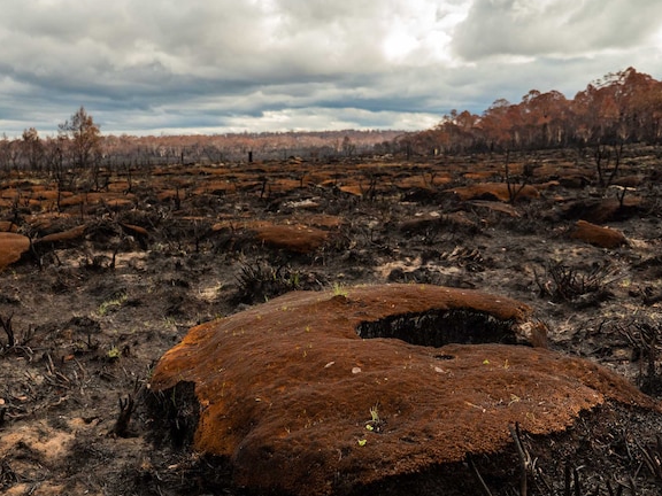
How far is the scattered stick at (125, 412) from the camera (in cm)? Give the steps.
Edges: (129, 393), (119, 437)
Actual span ~ 36.3 cm
Span in the image = sqrt((129 - 119)**2 + (437 - 393)**2) = 45 px
Focal length ~ 510 px
Distance from the camera = focal length * actual span / span in the image = 510 * 36.3 / 45 = 411.4 cm
